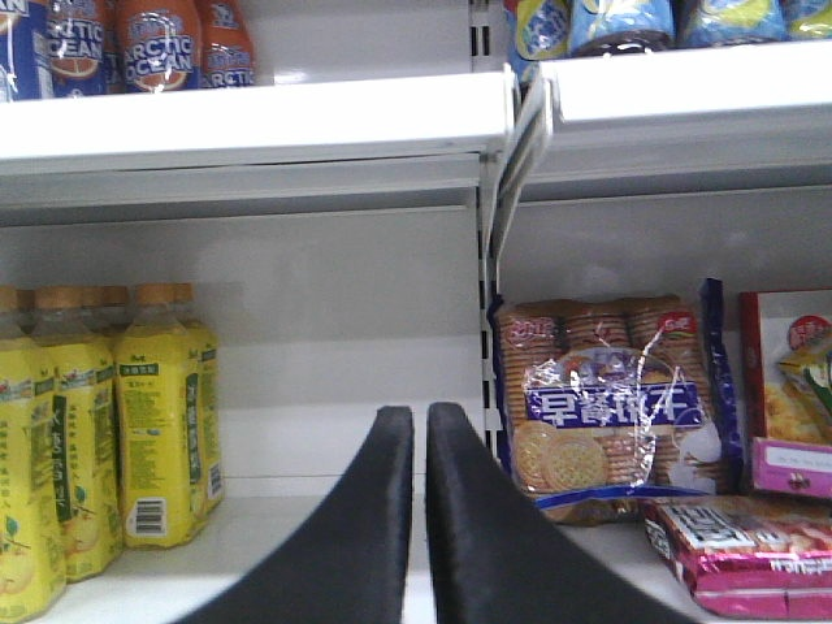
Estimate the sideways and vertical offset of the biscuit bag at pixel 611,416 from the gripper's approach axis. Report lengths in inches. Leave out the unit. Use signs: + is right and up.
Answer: 6.5, -8.5
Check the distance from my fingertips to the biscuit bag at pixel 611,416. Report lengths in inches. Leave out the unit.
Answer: 17.6
